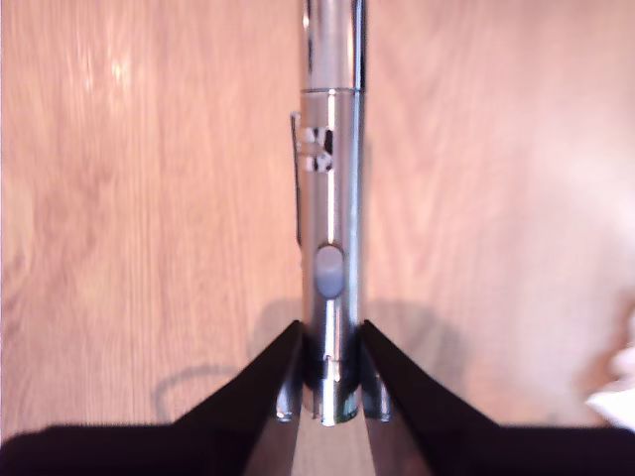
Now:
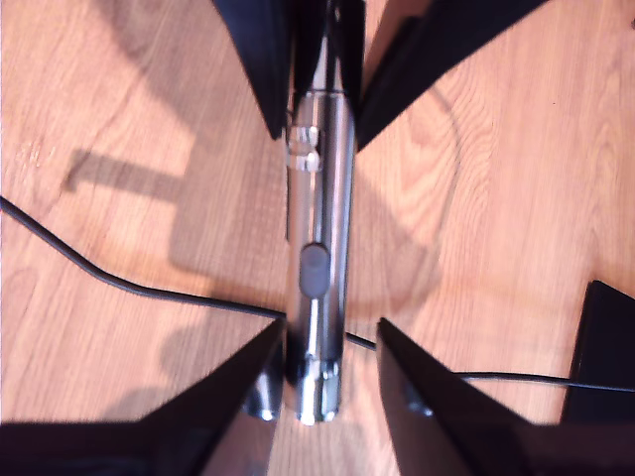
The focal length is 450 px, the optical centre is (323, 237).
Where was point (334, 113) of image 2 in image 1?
moved
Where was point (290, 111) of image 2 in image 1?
moved
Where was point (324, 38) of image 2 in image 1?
moved
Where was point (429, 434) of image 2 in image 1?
on the gripper
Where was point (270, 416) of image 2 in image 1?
on the gripper
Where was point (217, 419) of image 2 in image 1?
on the gripper
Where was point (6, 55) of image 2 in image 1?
out of view
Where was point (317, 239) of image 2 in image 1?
moved
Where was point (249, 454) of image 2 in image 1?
on the gripper
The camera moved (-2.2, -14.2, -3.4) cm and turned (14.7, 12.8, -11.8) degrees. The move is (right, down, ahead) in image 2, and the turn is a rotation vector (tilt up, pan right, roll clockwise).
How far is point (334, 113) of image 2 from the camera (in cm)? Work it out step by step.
Same point in image 1: it moved, so can't triangulate
Depth by eye: about 10.3 cm
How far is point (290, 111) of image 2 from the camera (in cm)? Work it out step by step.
Same point in image 1: it moved, so can't triangulate
Depth by eye: about 10.8 cm
